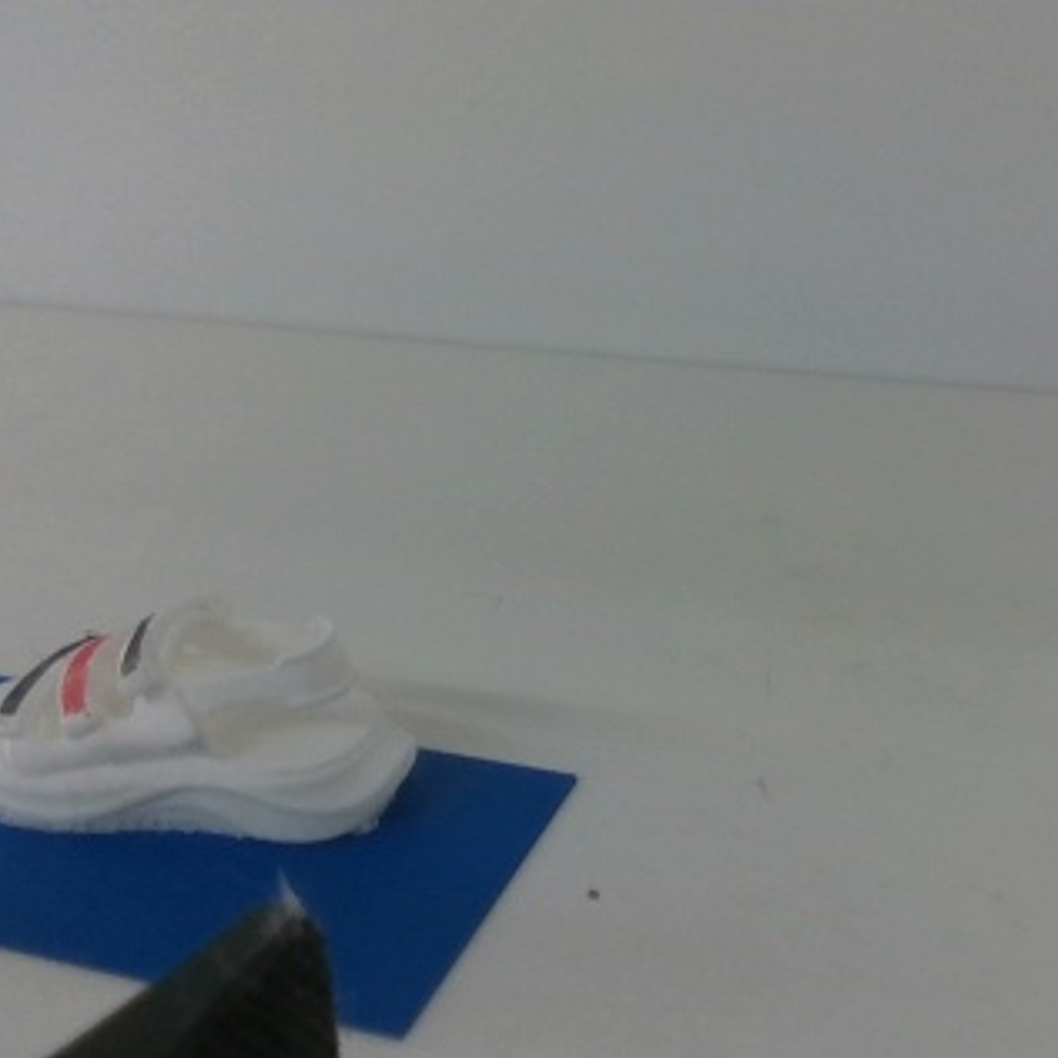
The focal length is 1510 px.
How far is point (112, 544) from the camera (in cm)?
51.5
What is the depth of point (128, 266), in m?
0.726
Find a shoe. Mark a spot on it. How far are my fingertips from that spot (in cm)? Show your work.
Where the fingertips would meet: at (798, 1003), depth ≈ 11.9 cm
Shoe: at (179, 724), depth ≈ 37.6 cm
Ahead = object depth − fingertip depth = 37.6 − 11.9 = 25.7 cm
Right of the fingertips ≈ -13.9 cm
Down from the fingertips ≈ -0.1 cm
Straight-line distance = √(ahead² + right² + down²) = √(25.7² + (-13.9)² + (-0.1)²) = 29.2 cm
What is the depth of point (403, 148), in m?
0.667
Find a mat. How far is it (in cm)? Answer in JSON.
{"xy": [145, 875], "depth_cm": 38.4}
